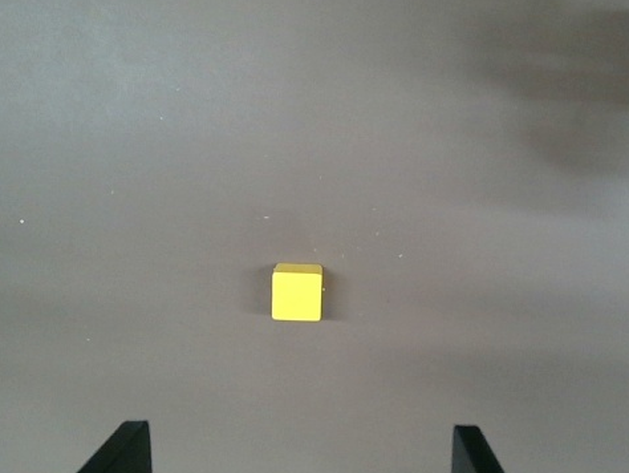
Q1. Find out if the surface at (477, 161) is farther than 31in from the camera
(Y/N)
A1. N

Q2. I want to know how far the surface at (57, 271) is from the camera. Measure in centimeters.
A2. 58.0cm

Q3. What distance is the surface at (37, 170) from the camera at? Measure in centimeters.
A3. 56.4cm

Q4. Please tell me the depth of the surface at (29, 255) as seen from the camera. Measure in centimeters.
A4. 57.8cm

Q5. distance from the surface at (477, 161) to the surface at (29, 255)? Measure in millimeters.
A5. 498mm

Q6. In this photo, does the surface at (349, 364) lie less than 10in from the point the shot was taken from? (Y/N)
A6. N

